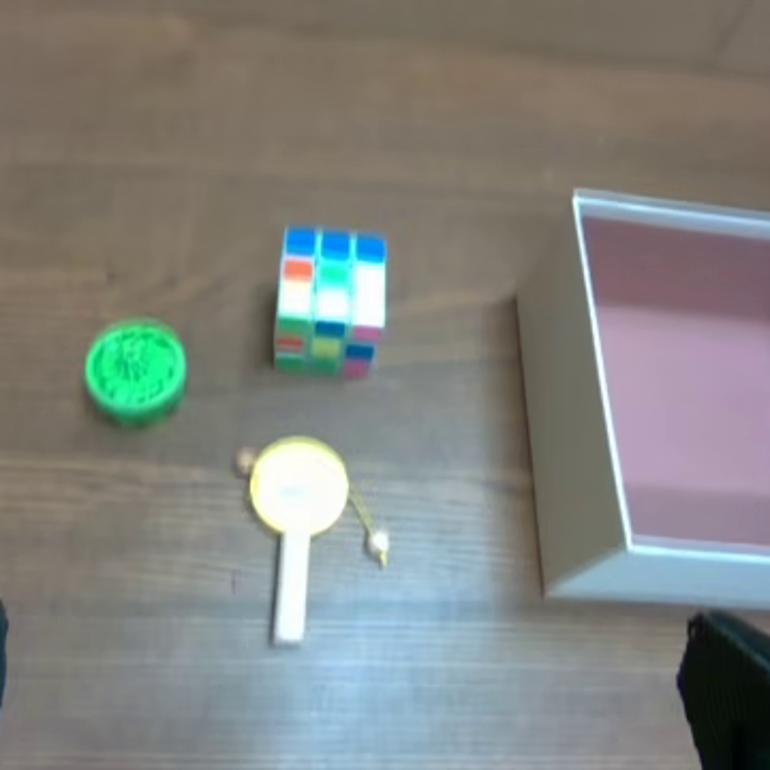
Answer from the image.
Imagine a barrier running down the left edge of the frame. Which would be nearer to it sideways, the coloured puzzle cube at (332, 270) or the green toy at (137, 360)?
the green toy
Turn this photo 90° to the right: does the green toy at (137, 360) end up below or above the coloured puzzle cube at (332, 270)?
above
